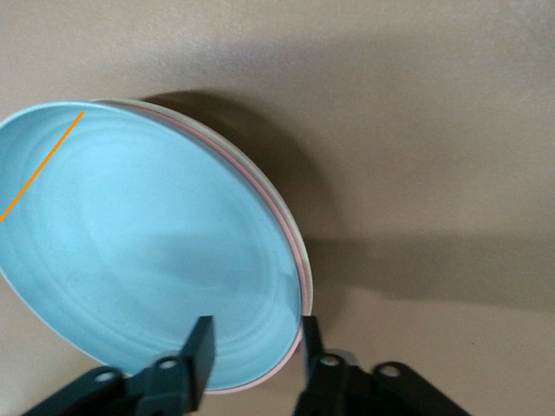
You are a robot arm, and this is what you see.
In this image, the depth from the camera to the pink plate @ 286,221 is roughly 0.152 m.
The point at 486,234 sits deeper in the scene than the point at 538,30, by 0.039 m.
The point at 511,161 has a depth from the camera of 0.141 m.
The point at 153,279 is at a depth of 0.215 m.
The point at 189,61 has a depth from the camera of 0.167 m.
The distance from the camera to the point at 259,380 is 0.187 m.
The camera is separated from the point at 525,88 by 0.128 m.
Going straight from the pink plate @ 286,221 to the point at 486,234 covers 0.096 m.
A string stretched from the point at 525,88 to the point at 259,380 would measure 0.188 m.
